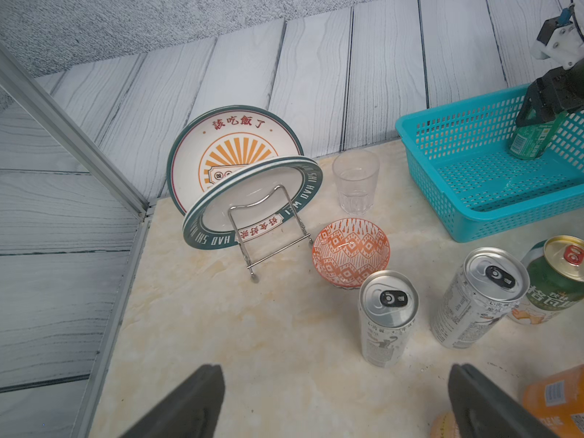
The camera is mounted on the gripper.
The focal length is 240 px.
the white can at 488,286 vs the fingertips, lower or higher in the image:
Higher
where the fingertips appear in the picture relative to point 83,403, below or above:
Above
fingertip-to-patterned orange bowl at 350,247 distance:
31 centimeters
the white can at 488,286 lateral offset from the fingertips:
Right 14 centimeters
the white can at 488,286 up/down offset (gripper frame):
Down 5 centimeters
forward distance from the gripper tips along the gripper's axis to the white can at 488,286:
11 centimeters
